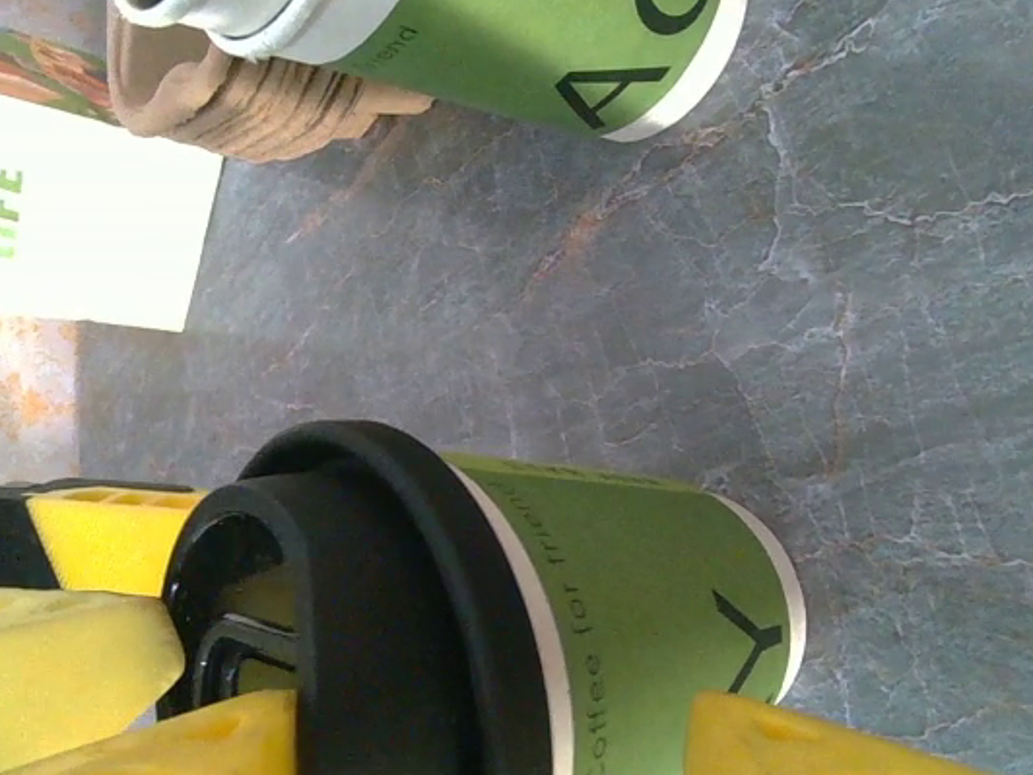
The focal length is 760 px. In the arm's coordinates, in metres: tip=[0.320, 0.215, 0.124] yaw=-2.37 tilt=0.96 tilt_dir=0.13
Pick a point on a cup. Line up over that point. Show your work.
Cup: at (610, 61)
Spot straight below the gripper: (498, 727)
Error right in the image ≈ -0.034 m (measured parallel to the ground, though from here the point appears right of the landing spot)
Error up in the image ≈ 0.123 m
Image right, in the arm's axes = (cos(yaw), sin(yaw)) = (cos(-2.37), sin(-2.37)) = (-0.717, -0.697)
Image up, in the arm's axes = (-sin(yaw), cos(yaw)) = (0.697, -0.717)
Move = error right × image right + error up × image up = -0.034 × (-0.717, -0.697) + 0.123 × (0.697, -0.717) = (0.110, -0.064) m
Target = tip + move = (0.320, 0.215) + (0.110, -0.064) = (0.430, 0.151) m
Distance to move = √(0.110² + (-0.064)²) = 0.127 m
Already lined up (within 0.02 m)? 0.127 ≥ 0.02, so no
